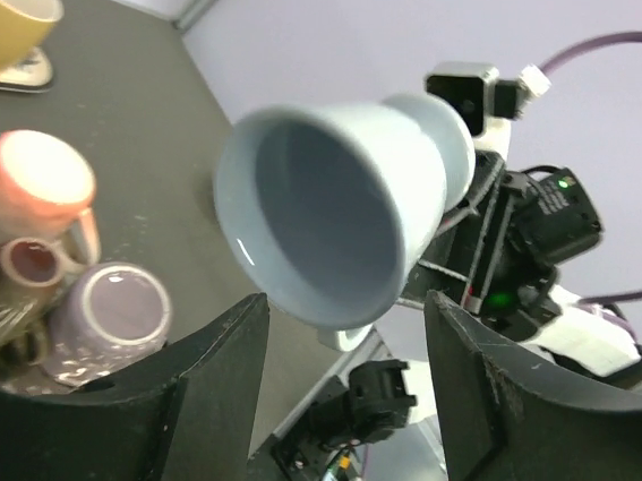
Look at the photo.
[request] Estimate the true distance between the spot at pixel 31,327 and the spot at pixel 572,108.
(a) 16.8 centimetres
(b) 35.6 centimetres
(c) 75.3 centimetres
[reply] c
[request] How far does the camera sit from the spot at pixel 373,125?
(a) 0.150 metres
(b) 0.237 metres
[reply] a
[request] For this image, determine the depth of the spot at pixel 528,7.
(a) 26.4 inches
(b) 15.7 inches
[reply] a
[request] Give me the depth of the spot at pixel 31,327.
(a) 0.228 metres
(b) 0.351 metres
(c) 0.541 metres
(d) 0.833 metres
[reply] b
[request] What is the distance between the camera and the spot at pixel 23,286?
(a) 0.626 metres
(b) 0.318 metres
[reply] b
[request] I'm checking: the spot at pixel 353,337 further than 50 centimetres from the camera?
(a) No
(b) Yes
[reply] a
